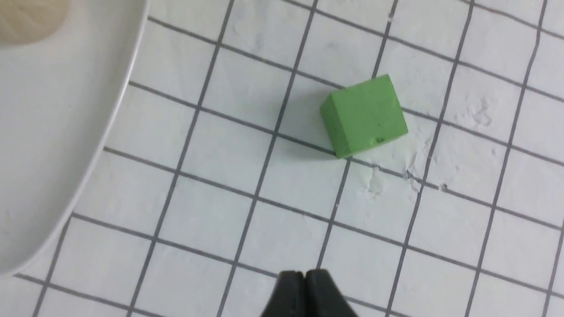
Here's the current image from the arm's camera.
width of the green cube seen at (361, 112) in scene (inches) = 1.7
